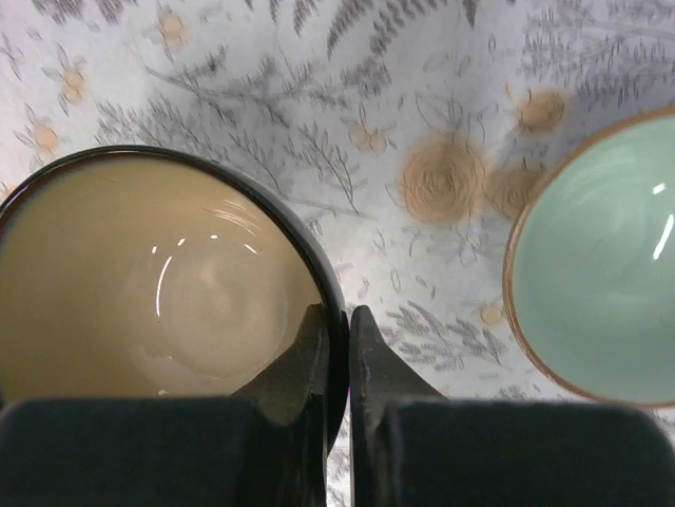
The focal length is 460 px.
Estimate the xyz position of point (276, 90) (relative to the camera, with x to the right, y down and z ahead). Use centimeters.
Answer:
(-3.0, -8.0, 22.6)

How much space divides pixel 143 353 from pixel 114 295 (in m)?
0.024

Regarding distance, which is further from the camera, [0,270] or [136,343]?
[136,343]

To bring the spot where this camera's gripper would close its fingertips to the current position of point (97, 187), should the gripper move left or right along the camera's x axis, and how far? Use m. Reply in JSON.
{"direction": "left", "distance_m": 0.074}

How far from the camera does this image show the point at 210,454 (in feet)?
0.104

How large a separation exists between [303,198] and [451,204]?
7.7cm

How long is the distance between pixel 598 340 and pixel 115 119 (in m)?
0.260

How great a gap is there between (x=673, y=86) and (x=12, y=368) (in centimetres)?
28.9

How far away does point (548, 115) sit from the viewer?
21.5 cm

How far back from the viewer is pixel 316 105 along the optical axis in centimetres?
22.6

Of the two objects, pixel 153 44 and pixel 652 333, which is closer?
pixel 652 333

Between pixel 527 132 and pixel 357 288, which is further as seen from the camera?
pixel 357 288

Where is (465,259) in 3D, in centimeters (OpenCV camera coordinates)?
(6.8, 0.3, 24.0)

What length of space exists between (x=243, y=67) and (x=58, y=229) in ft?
0.404

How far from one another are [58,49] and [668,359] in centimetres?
32.2

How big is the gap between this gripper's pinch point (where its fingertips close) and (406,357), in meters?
0.125

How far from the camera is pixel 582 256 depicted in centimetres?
21.6

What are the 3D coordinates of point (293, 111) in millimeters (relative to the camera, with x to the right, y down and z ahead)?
(-22, -71, 228)

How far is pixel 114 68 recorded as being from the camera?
232mm

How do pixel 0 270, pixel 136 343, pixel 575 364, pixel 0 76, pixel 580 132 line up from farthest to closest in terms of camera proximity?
1. pixel 0 76
2. pixel 580 132
3. pixel 575 364
4. pixel 136 343
5. pixel 0 270

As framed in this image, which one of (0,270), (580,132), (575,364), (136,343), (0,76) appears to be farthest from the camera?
(0,76)

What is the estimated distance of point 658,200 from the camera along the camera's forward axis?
0.195m

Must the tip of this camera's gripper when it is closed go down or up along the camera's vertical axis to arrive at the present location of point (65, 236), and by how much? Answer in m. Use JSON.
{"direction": "up", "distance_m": 0.026}

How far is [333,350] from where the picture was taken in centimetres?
10.3

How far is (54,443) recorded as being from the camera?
32 millimetres

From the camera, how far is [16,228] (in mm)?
139

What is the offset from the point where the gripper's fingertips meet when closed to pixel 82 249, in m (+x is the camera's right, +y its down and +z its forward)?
(-0.086, -0.021, 0.003)
